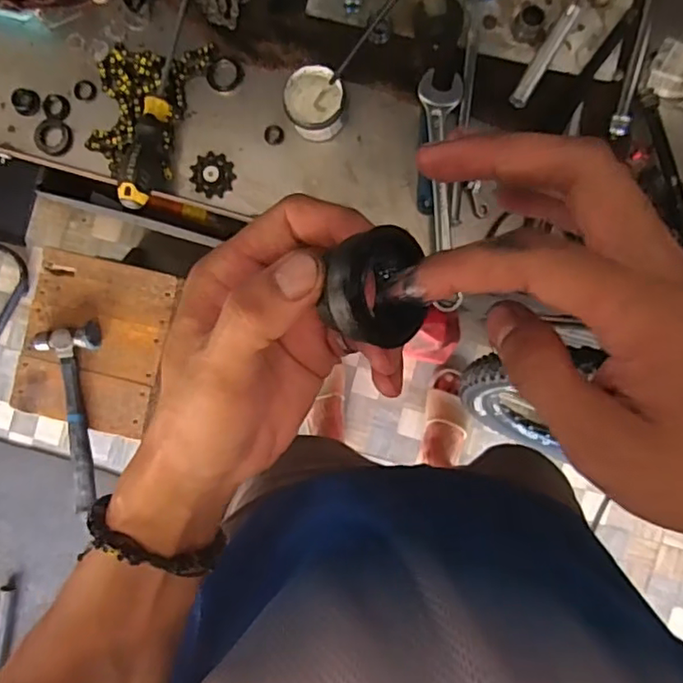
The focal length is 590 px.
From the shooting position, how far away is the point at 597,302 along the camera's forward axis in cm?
17.5

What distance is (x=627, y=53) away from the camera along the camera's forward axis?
535 millimetres

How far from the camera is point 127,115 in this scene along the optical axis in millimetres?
556

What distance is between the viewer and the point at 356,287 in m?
0.19

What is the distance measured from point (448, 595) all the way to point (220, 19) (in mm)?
528

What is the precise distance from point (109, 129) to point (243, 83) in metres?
0.14

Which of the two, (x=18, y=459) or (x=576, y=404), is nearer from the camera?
(x=576, y=404)

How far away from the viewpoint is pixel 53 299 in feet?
3.47

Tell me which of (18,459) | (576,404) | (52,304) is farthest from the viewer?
(18,459)

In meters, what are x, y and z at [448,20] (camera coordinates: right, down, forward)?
(0.099, -0.298, 0.537)

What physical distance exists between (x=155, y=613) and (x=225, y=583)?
14.0 cm

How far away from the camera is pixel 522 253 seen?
0.18 metres

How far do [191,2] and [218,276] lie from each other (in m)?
0.43

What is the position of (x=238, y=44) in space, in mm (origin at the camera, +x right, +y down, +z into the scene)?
(-99, -284, 549)

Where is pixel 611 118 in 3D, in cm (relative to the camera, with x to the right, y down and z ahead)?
(24.6, -20.4, 53.6)

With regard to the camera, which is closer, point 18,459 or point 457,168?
point 457,168

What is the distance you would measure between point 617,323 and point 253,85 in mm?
481

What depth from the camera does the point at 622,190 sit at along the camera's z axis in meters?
0.19

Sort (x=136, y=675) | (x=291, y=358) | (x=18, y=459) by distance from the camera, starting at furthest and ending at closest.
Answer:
(x=18, y=459), (x=136, y=675), (x=291, y=358)

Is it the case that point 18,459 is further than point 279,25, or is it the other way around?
point 18,459

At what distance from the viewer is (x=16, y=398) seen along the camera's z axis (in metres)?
1.07

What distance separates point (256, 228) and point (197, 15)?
1.356 ft

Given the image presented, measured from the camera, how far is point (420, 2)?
0.54 m
